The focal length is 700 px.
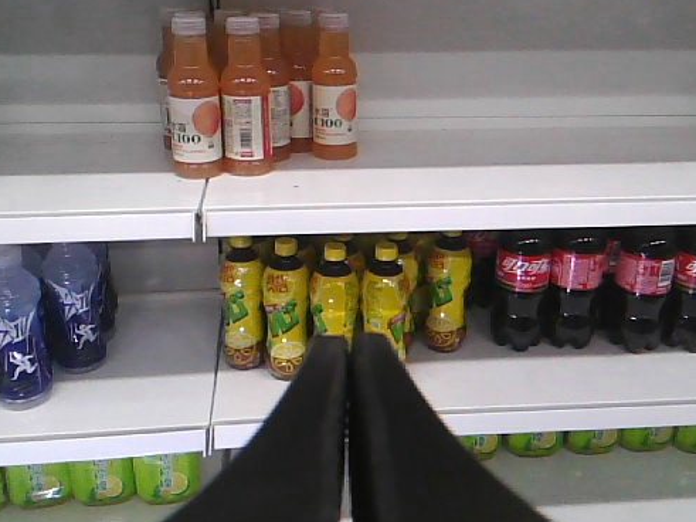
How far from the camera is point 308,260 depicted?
0.96 m

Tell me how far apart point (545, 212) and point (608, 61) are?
1.419 feet

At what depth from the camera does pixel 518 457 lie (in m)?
1.25

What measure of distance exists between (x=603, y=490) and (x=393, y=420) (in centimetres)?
122.4

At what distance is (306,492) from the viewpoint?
2.87 inches

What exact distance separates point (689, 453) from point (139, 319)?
38.35 inches

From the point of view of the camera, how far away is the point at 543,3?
3.531 feet

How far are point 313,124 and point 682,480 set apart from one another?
2.811 feet

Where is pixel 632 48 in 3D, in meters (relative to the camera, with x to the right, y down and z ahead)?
(0.461, -0.344, 1.121)

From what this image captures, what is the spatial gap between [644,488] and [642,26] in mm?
753

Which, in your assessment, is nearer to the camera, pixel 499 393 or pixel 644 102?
pixel 499 393

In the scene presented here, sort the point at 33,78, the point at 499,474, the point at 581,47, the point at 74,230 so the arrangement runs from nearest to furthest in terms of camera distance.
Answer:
the point at 74,230 < the point at 33,78 < the point at 581,47 < the point at 499,474

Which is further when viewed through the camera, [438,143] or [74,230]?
[438,143]

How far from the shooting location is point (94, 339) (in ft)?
3.38

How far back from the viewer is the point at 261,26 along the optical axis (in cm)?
88.8

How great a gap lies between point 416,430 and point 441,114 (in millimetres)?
1091

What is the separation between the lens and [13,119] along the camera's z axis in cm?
106.4

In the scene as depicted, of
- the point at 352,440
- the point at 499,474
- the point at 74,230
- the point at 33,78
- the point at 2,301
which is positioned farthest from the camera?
the point at 499,474

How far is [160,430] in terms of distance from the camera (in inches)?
36.29

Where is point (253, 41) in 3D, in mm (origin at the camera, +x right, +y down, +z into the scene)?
(-118, -271, 852)

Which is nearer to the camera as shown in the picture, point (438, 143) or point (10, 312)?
point (10, 312)

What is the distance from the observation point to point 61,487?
1138 mm

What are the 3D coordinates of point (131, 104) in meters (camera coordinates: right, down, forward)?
(-0.337, -0.243, 1.077)
